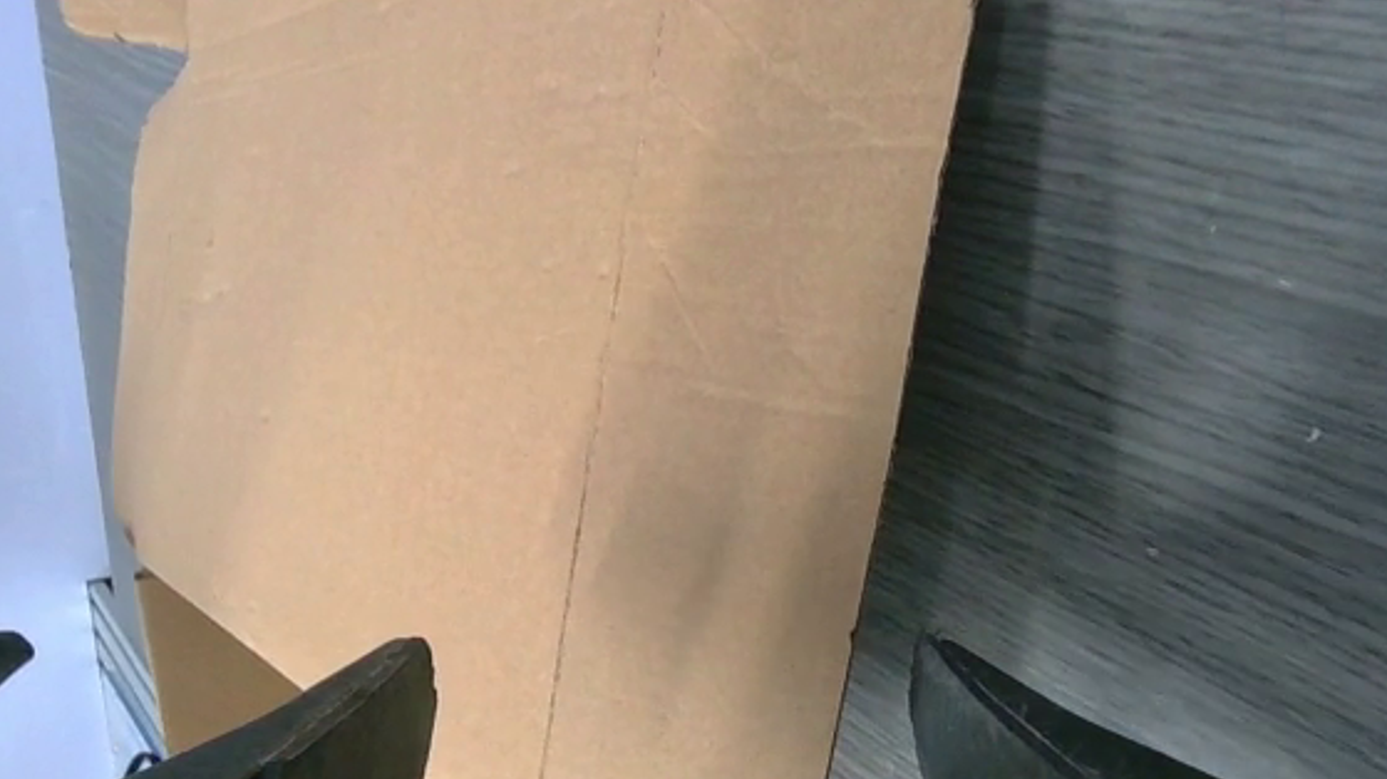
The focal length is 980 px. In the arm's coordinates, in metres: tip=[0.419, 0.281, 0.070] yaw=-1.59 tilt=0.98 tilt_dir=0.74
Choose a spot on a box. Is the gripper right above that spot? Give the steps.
Box: at (527, 249)
Going straight down, the gripper lands at: (705, 637)
Error right in the picture ~ -0.057 m
Error up in the picture ~ 0.063 m
Picture right, in the arm's axes = (cos(yaw), sin(yaw)) = (cos(-1.59), sin(-1.59)) = (-0.019, -1.000)
Picture up, in the arm's axes = (-sin(yaw), cos(yaw)) = (1.000, -0.019)
Move = error right * picture right + error up * picture up = -0.057 * (-0.019, -1.000) + 0.063 * (1.000, -0.019) = (0.064, 0.056) m
Goal = tip + move = (0.419, 0.281) + (0.064, 0.056) = (0.483, 0.337) m
Distance to move = sqrt(0.064**2 + 0.056**2) = 0.085 m
Lined up (within 0.02 m)? 0.085 >= 0.02, so no
